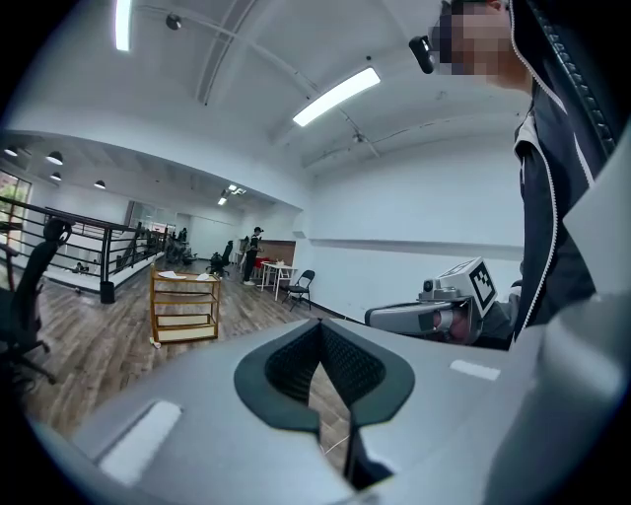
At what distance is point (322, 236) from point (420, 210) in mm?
1870

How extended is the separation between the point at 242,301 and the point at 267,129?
3459 mm

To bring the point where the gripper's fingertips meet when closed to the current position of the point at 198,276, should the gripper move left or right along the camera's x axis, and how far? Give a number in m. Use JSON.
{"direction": "left", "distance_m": 1.256}

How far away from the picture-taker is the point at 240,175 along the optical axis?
2.34m

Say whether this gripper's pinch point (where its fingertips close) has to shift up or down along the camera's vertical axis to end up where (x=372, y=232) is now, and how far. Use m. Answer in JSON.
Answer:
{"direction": "up", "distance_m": 0.304}

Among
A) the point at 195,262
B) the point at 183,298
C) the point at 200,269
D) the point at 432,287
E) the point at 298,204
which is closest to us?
the point at 432,287

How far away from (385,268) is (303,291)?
1.55 metres

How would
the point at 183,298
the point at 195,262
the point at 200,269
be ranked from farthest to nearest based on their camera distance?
1. the point at 195,262
2. the point at 200,269
3. the point at 183,298

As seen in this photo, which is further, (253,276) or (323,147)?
(253,276)

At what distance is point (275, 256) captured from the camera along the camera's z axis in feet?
15.04

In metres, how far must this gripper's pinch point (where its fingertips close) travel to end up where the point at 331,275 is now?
2.87

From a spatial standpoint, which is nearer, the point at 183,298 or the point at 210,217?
the point at 183,298

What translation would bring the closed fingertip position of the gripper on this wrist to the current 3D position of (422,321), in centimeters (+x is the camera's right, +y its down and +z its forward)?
(11.0, 3.0, 2.7)

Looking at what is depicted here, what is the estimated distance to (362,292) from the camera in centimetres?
244.4

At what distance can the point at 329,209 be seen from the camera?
3.08 meters

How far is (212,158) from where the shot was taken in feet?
6.48

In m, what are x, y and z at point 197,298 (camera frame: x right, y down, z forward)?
(-1.248, 0.536, 1.263)

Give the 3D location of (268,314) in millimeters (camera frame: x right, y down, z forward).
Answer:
(-824, 1140, 2335)

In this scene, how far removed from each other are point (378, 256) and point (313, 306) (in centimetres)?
173.7

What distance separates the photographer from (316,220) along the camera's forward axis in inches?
129.45

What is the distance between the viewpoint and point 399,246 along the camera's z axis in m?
2.14

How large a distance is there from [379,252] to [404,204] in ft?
2.82

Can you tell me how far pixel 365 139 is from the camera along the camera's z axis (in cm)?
192.2

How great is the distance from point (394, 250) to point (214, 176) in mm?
3218

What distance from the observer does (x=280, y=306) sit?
2820mm

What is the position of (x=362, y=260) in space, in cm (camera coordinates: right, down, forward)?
(79.2, 23.9, 253.6)

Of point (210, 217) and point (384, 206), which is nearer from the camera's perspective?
point (384, 206)
